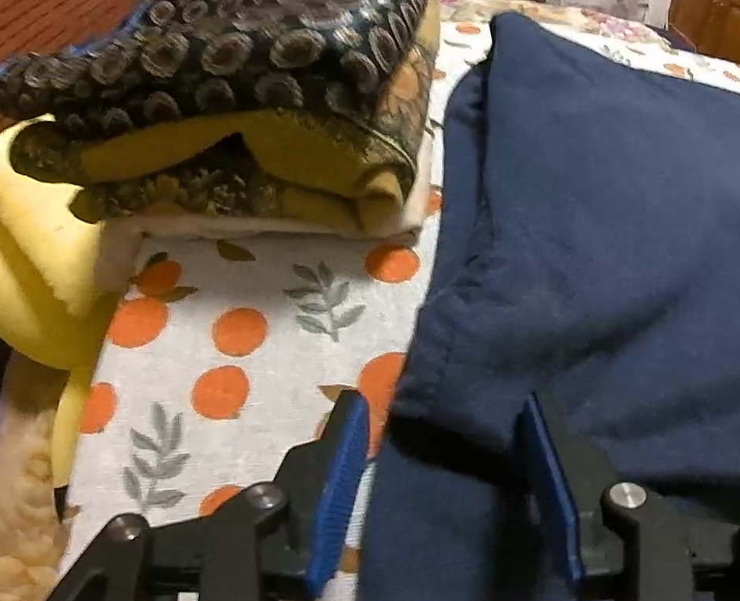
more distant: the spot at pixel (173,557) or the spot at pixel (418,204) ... The spot at pixel (418,204)
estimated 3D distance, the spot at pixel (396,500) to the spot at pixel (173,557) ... 6.6 centimetres
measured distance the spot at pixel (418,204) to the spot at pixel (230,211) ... 7.2 centimetres
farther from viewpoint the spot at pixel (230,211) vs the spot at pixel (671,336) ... The spot at pixel (230,211)
